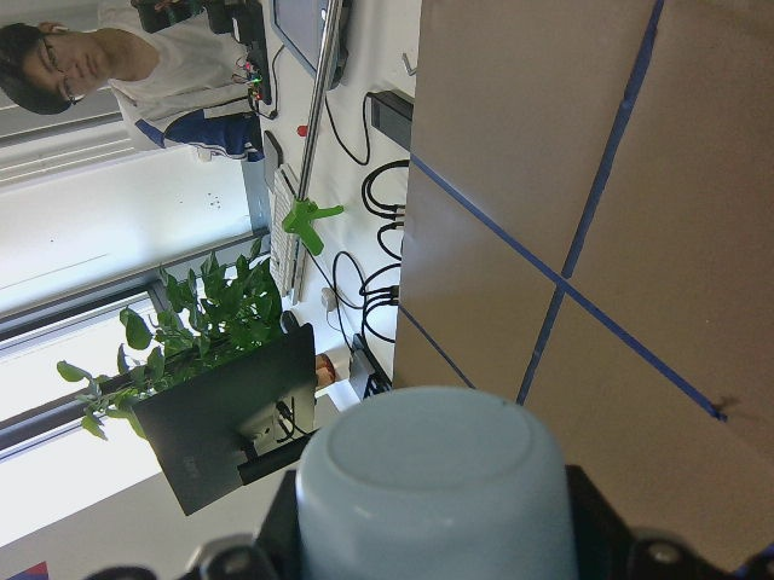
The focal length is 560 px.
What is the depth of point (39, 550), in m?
2.300
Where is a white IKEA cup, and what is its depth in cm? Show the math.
Pixel: (431, 482)
Endpoints: (296, 483), (565, 483)
Size in pixels = 565 - 296 = 269 px
Real size ~ 5.7 cm
Depth = focal length * real size / size in pixels = 560 * 5.7 / 269 = 11.9 cm
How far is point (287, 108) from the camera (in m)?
1.086
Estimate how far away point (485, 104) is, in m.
0.497
